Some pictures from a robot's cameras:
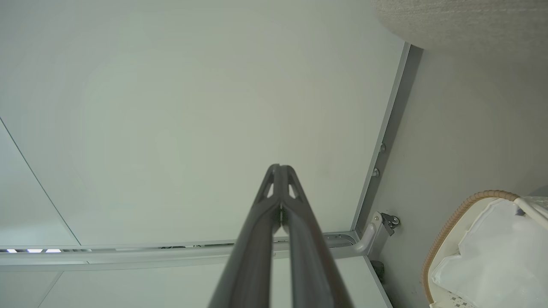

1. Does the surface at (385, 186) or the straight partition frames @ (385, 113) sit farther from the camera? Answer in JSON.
{"value": "surface at (385, 186)"}
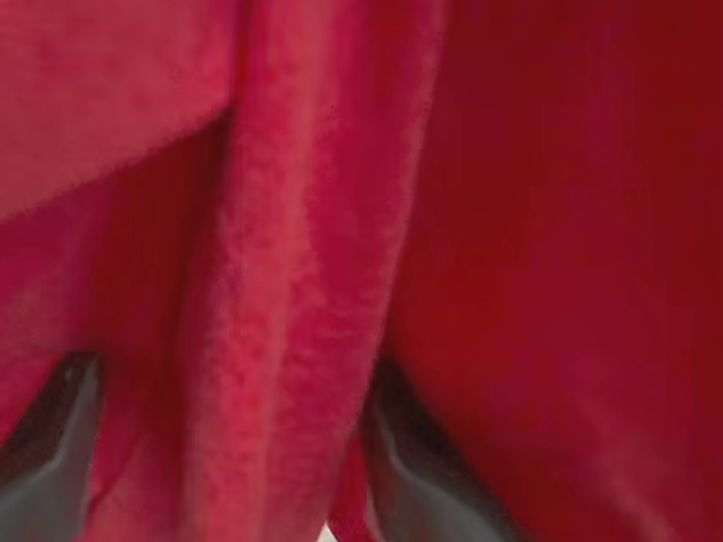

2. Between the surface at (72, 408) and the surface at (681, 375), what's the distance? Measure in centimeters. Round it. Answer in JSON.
{"value_cm": 7}
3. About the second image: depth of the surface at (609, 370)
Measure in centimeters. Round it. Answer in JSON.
{"value_cm": 8}
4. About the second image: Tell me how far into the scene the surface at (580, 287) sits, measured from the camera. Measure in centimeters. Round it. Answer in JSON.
{"value_cm": 8}
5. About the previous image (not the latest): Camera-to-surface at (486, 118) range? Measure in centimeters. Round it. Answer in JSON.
{"value_cm": 43}
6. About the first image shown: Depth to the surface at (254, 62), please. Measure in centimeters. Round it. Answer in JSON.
{"value_cm": 56}
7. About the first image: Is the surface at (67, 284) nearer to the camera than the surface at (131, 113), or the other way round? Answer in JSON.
{"value": "surface at (131, 113)"}
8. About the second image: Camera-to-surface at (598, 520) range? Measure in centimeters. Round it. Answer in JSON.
{"value_cm": 8}
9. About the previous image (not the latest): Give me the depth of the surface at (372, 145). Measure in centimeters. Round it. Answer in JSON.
{"value_cm": 72}
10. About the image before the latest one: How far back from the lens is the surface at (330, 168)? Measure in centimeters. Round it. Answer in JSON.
{"value_cm": 76}
